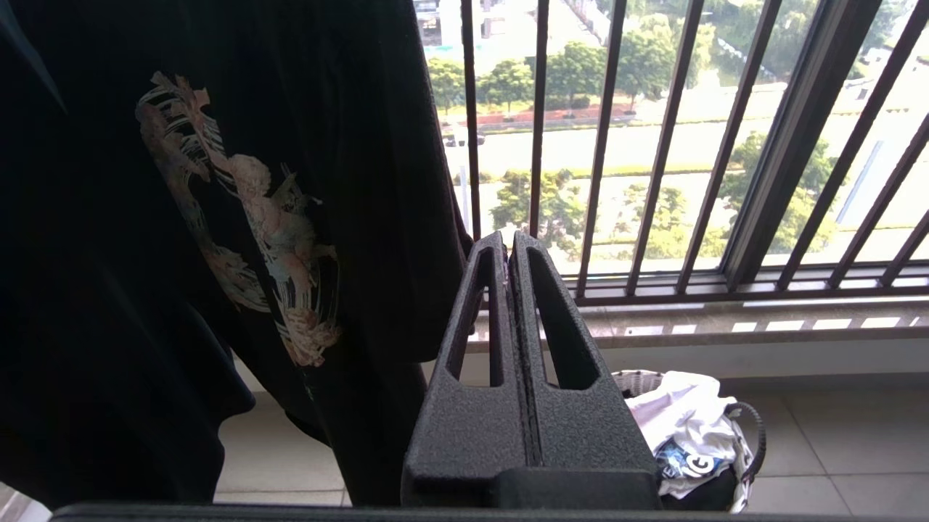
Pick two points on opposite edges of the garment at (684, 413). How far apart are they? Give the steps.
Actual size: about 21.2 cm
Opposite edges: (670, 372), (709, 480)
Size in pixels = sqrt((709 - 670)^2 + (480 - 372)^2) = 115 px
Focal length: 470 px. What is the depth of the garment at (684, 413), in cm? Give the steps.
Distance = focal length * actual size / size in pixels = 470 * 21.2 / 115 = 86.6 cm
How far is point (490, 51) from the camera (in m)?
0.829
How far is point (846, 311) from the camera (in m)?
1.179
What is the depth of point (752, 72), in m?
0.846
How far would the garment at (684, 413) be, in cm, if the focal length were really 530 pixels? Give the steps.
Distance = focal length * actual size / size in pixels = 530 * 21.2 / 115 = 97.7 cm
